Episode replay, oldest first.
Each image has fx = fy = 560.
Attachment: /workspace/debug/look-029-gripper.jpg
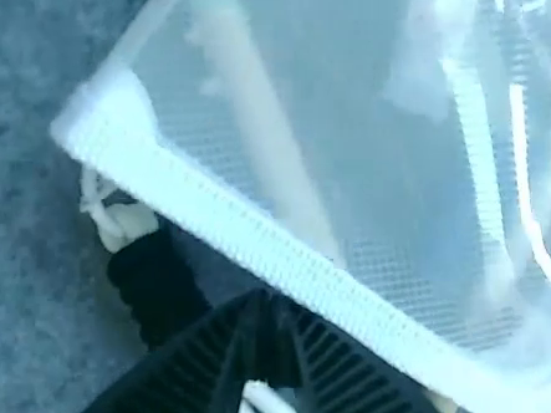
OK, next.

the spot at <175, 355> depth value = 106 mm
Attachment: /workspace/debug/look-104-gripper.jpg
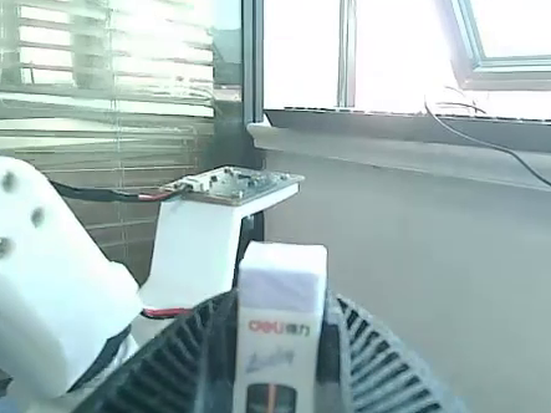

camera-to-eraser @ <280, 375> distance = 119 mm
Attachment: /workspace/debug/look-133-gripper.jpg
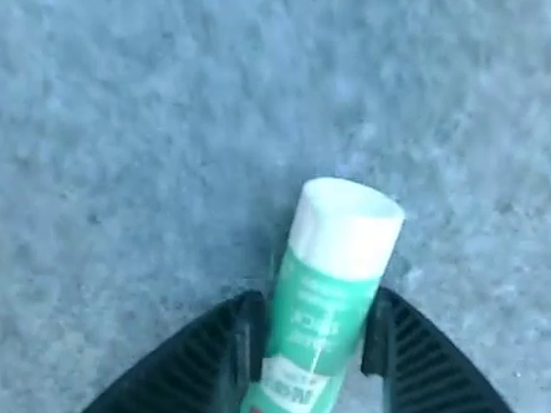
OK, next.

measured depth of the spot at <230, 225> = 148 mm
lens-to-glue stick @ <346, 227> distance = 119 mm
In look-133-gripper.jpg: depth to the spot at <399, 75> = 129 mm
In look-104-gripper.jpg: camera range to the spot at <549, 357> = 496 mm
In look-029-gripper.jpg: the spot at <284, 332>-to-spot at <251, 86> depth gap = 24 mm
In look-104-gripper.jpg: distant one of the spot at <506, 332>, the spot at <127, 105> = the spot at <127, 105>
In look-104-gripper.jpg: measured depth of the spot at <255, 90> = 811 mm
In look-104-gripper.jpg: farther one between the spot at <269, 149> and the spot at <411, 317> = the spot at <269, 149>
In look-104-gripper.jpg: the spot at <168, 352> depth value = 106 mm
